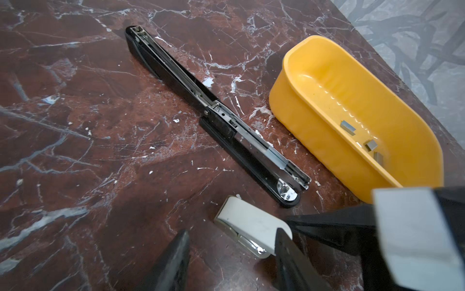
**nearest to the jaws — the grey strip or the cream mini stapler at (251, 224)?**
the cream mini stapler

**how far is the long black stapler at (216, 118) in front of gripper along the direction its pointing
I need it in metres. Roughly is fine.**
roughly 0.12m

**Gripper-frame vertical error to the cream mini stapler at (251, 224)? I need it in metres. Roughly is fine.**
0.03m down

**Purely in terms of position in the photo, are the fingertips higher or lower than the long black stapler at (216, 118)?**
lower

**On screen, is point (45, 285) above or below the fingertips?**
below

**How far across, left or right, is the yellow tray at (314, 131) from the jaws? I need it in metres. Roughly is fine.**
0.11m right

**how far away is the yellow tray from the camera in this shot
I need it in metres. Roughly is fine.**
roughly 0.21m

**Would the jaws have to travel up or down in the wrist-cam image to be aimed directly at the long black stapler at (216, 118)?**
up

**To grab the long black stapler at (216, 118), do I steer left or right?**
left

